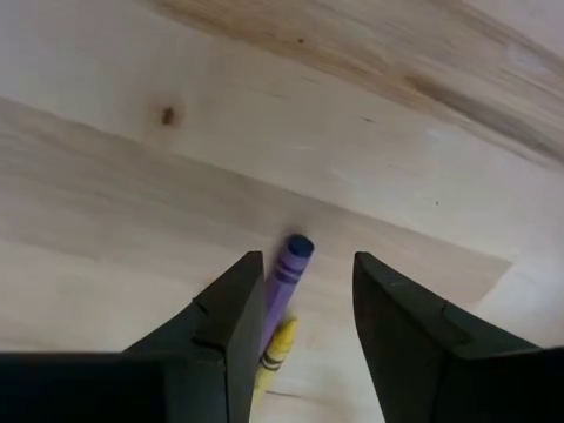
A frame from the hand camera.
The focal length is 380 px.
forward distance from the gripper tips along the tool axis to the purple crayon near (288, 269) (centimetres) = 1.0
